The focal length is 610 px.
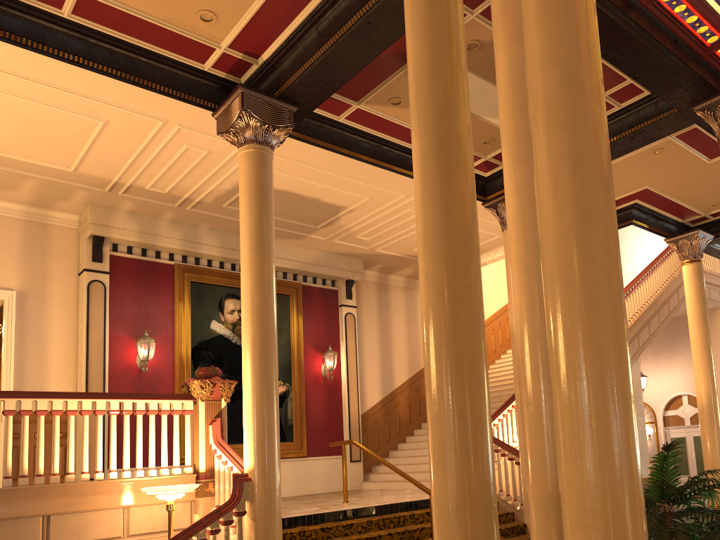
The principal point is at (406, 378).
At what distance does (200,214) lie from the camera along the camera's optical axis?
33.1 feet

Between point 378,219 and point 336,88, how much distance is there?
15.0ft

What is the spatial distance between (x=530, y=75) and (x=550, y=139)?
38cm

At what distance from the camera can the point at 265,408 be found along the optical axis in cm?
592

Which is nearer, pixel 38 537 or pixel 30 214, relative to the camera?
pixel 38 537

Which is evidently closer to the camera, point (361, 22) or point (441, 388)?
point (441, 388)

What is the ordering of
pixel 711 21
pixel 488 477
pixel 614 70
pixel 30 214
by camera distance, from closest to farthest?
pixel 488 477
pixel 711 21
pixel 614 70
pixel 30 214

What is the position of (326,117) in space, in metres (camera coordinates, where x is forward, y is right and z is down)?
(7.25, -1.01, -3.10)

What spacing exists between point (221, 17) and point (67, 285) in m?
5.77

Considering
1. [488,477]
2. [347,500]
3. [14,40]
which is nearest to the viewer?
[488,477]

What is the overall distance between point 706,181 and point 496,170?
362 cm

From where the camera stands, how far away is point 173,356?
34.0 ft

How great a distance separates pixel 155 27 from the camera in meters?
5.63

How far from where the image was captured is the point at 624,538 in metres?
2.48

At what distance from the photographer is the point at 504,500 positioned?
29.7 feet

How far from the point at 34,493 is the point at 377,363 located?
8.51m

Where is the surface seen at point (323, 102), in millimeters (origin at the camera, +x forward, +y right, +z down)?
(6443, -930, -2915)

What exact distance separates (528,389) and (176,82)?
4996mm

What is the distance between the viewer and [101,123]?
7260mm

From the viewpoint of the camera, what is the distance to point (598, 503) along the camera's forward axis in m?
2.51

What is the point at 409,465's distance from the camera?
1221 centimetres

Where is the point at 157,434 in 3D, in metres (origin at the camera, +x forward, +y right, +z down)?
(10.04, -4.10, 0.92)

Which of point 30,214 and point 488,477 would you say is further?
point 30,214
